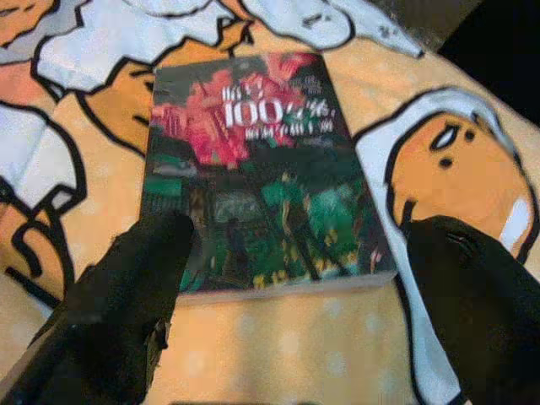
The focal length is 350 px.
nearer of the spot at (383, 278) and the spot at (230, 18): the spot at (383, 278)
range to the spot at (449, 332): 8 centimetres
the spot at (126, 178) vs the spot at (226, 53) nearer camera: the spot at (126, 178)
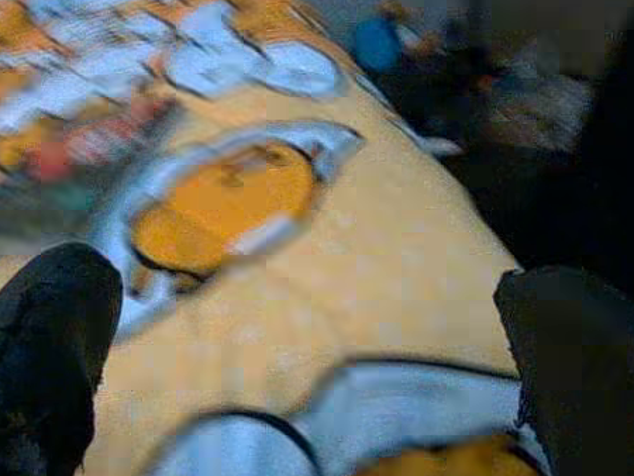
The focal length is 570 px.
nearer of the spot at (220, 431) and the spot at (128, 68): the spot at (220, 431)
range to the spot at (436, 475): 33 centimetres
the spot at (151, 40) vs the spot at (343, 199) nearer camera: the spot at (343, 199)
